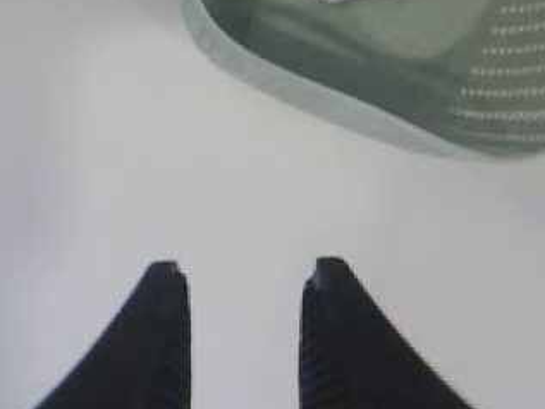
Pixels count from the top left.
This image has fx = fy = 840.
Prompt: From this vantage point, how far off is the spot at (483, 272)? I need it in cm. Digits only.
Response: 37.0

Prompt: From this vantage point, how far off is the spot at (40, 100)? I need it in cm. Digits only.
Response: 32.8

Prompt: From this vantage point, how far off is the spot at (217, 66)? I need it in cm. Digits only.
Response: 34.0

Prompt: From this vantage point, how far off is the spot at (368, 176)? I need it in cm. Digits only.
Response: 35.9

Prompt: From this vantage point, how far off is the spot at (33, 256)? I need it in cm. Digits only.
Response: 32.8

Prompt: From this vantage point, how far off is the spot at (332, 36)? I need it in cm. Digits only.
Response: 35.5

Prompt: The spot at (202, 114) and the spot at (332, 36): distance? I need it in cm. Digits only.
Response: 6.6

